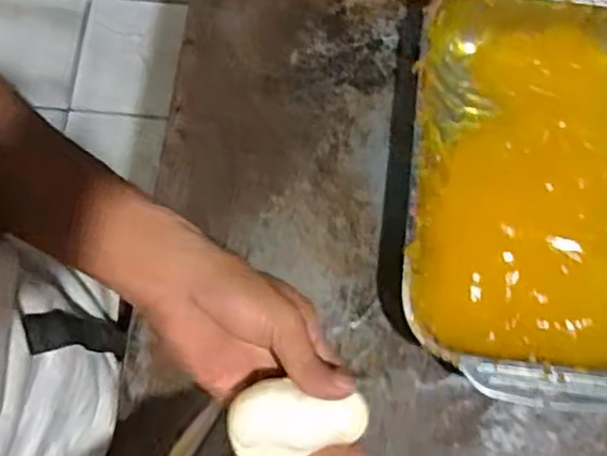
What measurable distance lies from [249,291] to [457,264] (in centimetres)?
30.6

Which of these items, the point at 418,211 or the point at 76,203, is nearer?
the point at 76,203

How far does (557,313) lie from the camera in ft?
2.07

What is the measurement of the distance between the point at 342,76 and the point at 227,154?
0.500 ft

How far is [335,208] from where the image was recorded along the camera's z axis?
2.290 ft

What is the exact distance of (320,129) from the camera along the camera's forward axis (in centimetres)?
72.1

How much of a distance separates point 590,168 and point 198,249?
1.442 ft

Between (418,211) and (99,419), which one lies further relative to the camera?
(418,211)

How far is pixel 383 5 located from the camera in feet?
2.53

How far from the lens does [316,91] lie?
29.02 inches

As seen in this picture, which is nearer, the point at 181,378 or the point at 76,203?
the point at 76,203

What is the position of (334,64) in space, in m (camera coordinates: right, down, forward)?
(0.034, -0.179, 0.749)

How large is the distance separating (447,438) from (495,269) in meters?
0.16

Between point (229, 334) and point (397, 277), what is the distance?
0.25 metres

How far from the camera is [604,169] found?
66.9cm

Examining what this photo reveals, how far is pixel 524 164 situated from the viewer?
66.2 centimetres

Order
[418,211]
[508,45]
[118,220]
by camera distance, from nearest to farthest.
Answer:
[118,220] < [418,211] < [508,45]

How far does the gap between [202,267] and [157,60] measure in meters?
1.28

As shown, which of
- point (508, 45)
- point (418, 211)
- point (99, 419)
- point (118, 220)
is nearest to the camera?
point (118, 220)

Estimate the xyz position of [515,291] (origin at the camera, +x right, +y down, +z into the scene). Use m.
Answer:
(0.198, 0.059, 0.633)

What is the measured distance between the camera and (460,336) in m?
0.64

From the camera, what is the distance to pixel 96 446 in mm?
587

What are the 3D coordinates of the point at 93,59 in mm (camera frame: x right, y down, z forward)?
(-486, -391, 1603)
